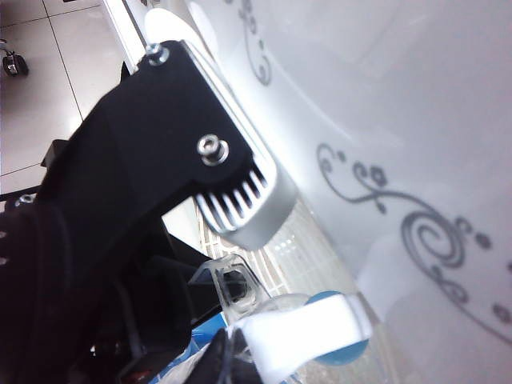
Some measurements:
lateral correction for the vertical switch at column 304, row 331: 21 millimeters to the right
